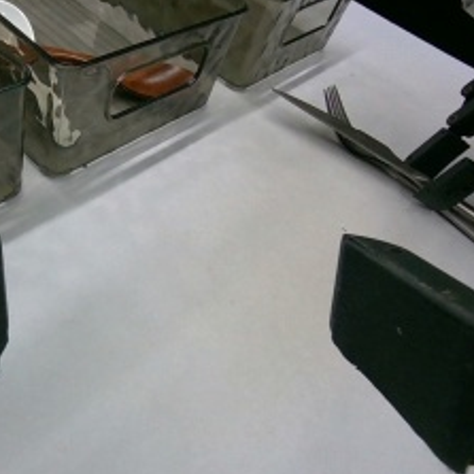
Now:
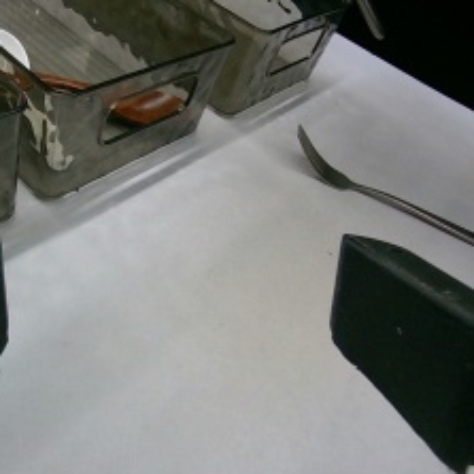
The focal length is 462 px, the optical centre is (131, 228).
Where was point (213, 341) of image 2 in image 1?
[224, 318]
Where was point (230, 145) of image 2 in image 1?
[242, 119]
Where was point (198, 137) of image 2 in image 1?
[209, 110]
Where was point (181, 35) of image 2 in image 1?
[191, 4]
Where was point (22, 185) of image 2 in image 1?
[28, 162]
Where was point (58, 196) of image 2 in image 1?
[65, 173]
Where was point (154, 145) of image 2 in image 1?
[163, 120]
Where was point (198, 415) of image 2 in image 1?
[209, 393]
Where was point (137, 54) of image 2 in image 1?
[145, 25]
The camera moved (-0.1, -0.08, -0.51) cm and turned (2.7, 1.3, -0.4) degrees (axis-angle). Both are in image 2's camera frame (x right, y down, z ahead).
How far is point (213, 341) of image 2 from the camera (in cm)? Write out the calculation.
Match in image 1: (224, 318)
Lens distortion: small
With the camera's turn undone = (224, 318) rotated by (-2.7, -1.3, 0.4) degrees = (213, 341)
Disparity in x = 213 − 213 = 0 px, too small to triangulate
Depth ≈ 24.0 cm
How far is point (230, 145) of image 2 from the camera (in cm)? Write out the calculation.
Match in image 1: (242, 119)
Lens distortion: small
With the camera's turn undone = (242, 119) rotated by (-2.7, -1.3, 0.4) degrees = (231, 143)
Disparity in y = 143 − 145 = -2 px, too small to triangulate
Depth ≈ 35.8 cm
